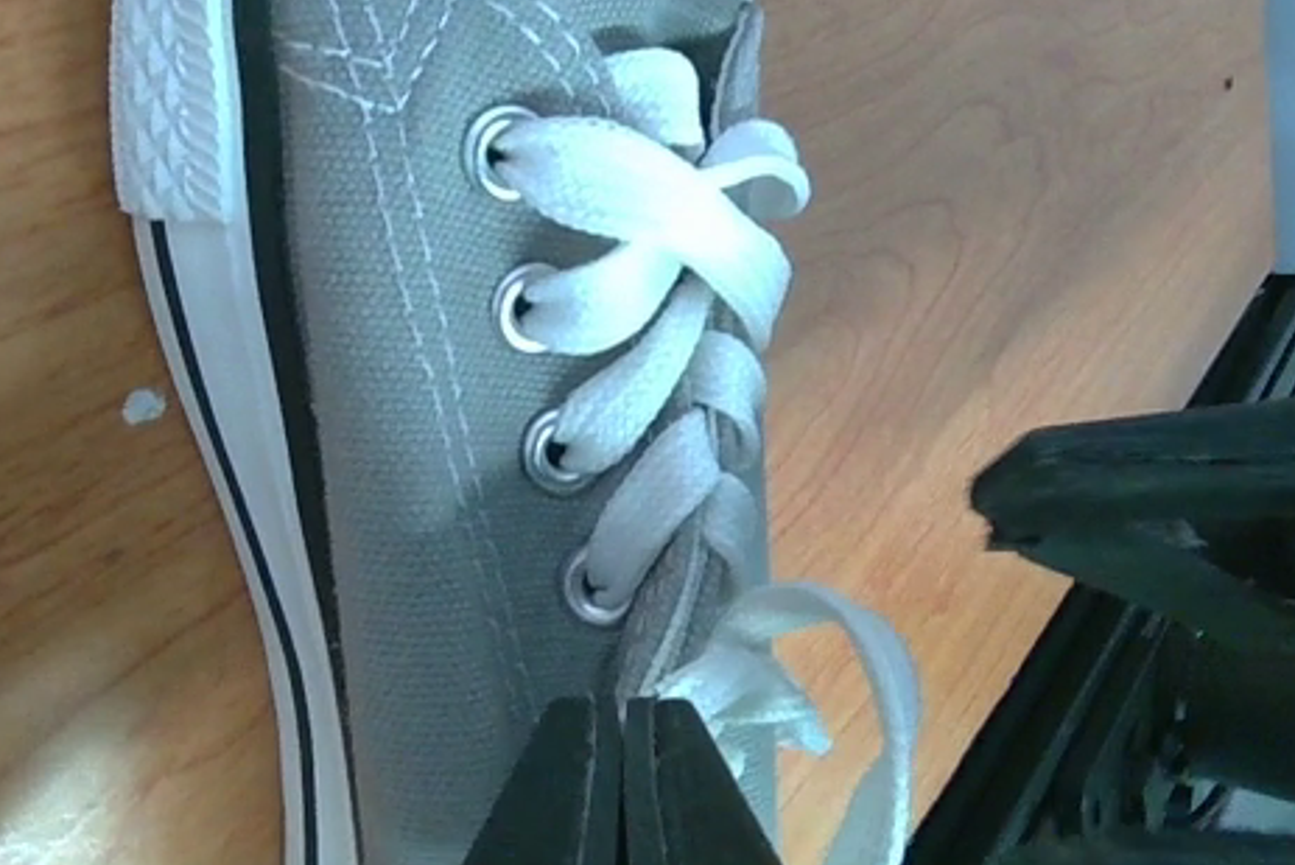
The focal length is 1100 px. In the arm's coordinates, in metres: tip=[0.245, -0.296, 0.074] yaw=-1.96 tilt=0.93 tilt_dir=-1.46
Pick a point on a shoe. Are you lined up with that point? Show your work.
Shoe: pixel (454, 180)
Where the gripper would land if lowered vertically: (434, 698)
Gap right in the image ~ 0.000 m
Gap up in the image ~ 0.053 m
Image right, in the arm's axes = (cos(yaw), sin(yaw)) = (cos(-1.96), sin(-1.96)) = (-0.379, -0.925)
Image up, in the arm's axes = (-sin(yaw), cos(yaw)) = (0.925, -0.379)
Move = gap right * image right + gap up * image up = 0.000 * (-0.379, -0.925) + 0.053 * (0.925, -0.379) = (0.049, -0.020) m
New position = tip + move = (0.245, -0.296) + (0.049, -0.020) = (0.294, -0.316) m
Length of the move = sqrt(0.049**2 + (-0.020)**2) = 0.053 m
Lined up (within 0.02 m)? 0.053 >= 0.02, so no
